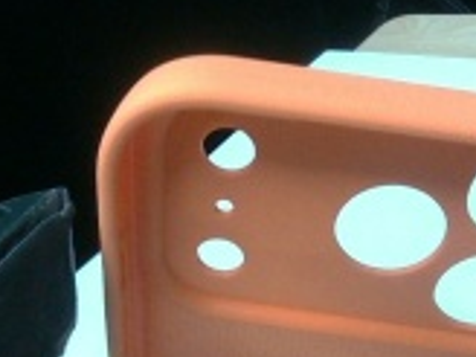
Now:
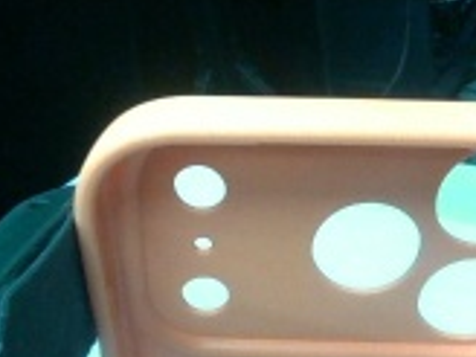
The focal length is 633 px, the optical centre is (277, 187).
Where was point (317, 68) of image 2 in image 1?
out of view
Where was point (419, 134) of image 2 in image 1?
moved
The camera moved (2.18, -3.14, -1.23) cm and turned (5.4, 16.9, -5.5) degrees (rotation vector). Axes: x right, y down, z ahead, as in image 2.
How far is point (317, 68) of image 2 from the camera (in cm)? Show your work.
Same point in image 1: out of view, so can't triangulate
Estimated depth ≈ 153.6 cm
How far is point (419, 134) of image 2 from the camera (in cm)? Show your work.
Same point in image 1: it moved, so can't triangulate
Estimated depth ≈ 7.6 cm
